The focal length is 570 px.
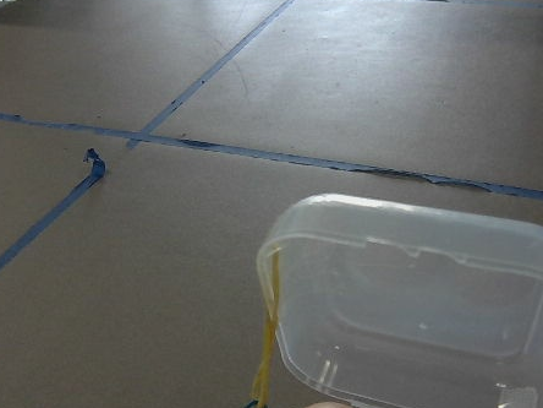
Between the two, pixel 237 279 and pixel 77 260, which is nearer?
pixel 237 279

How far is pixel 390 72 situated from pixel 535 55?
15.5 centimetres

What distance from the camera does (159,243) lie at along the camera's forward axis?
39.0cm

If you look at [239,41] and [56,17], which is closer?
[239,41]

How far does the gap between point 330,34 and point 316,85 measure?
0.437 ft

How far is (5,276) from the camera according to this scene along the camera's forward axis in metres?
0.378

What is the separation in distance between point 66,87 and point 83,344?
1.201 feet

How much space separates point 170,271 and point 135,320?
0.140 feet

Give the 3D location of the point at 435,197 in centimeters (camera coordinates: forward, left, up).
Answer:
(39.9, -11.7, 0.5)

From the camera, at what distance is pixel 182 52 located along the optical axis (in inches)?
26.18

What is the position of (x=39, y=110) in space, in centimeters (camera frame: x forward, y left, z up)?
(57.2, 22.2, 8.9)

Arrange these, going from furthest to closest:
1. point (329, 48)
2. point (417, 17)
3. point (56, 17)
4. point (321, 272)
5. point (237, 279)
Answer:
point (56, 17)
point (417, 17)
point (329, 48)
point (237, 279)
point (321, 272)

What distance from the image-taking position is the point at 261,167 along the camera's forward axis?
0.454m

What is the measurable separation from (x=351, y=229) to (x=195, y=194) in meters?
0.264

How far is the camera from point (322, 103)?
0.535m

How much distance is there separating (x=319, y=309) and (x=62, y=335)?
0.524 feet

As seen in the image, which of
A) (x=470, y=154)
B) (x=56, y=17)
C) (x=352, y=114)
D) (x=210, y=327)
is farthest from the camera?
(x=56, y=17)

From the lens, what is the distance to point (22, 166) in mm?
490

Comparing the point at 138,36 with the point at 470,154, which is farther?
the point at 138,36

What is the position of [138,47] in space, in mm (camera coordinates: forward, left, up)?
(690, 154, 183)

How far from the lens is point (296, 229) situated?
19.1 cm

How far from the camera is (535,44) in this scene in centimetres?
59.9

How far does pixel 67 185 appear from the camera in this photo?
45.9 centimetres
